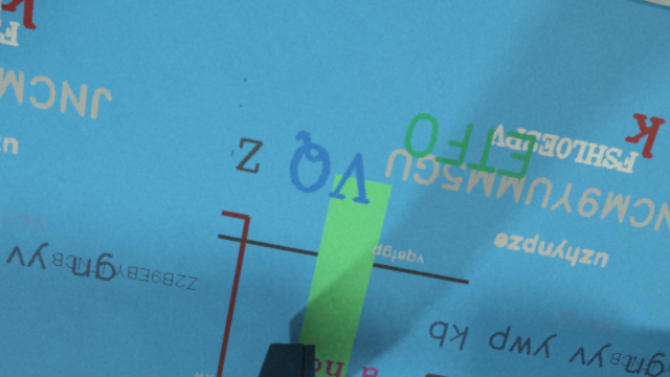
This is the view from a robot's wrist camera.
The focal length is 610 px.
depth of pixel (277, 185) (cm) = 11.2
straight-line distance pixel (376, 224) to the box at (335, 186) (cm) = 1.1
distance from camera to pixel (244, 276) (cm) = 11.6
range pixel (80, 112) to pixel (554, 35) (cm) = 8.4
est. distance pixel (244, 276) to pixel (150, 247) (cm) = 1.8
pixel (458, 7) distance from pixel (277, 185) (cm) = 4.5
